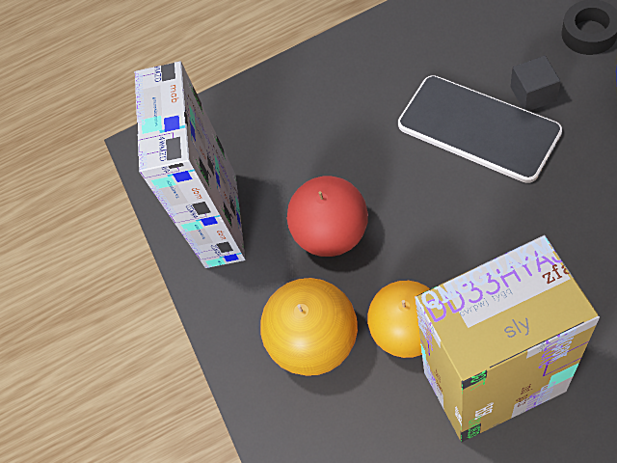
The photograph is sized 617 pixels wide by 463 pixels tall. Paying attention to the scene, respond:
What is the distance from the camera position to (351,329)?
25.03 inches

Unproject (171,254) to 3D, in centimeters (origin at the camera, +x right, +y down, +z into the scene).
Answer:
(-12.9, 2.1, 75.0)

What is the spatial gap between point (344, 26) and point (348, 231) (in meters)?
0.269

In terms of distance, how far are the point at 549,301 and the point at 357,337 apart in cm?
22.3

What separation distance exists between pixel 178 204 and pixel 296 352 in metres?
0.149

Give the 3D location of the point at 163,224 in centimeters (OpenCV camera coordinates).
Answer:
(-13.9, -0.7, 76.6)

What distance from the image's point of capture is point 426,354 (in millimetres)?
589

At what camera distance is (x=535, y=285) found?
50.0 centimetres

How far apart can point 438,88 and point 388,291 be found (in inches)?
9.35

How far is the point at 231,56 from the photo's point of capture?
1.805 meters

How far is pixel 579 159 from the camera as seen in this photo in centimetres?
72.4

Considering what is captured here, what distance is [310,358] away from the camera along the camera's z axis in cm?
62.3

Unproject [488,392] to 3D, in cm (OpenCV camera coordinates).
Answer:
(11.8, 10.6, 52.7)

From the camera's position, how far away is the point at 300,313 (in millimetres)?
623

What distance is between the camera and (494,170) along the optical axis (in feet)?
2.407

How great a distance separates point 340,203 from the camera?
2.207 feet

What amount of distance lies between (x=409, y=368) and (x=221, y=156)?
0.815ft

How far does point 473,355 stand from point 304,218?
23.2 centimetres
